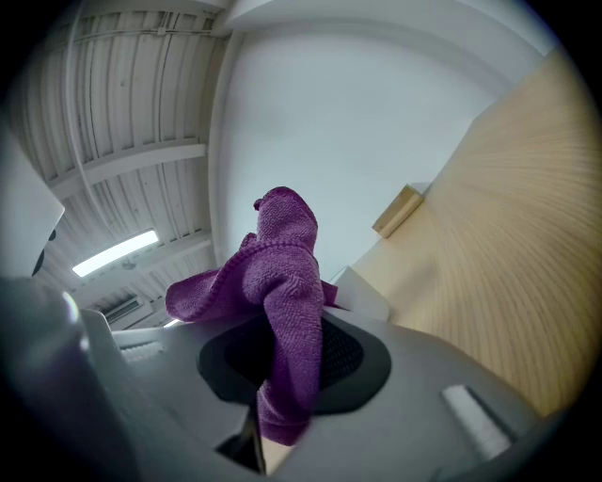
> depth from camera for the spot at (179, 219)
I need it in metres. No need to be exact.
1.9 m
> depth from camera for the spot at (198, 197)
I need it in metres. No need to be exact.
1.9 m
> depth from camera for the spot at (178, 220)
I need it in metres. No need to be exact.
1.9 m
